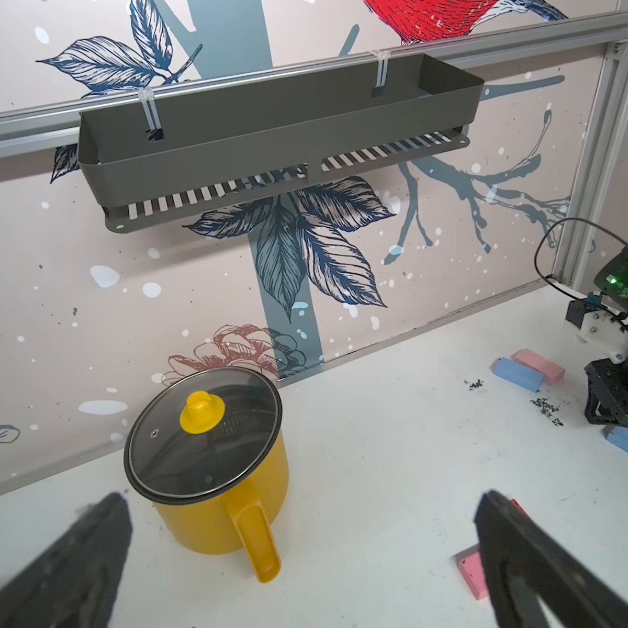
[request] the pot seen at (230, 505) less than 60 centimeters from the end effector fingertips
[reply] yes
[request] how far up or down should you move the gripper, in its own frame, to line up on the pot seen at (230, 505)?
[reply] 20.5 centimeters down
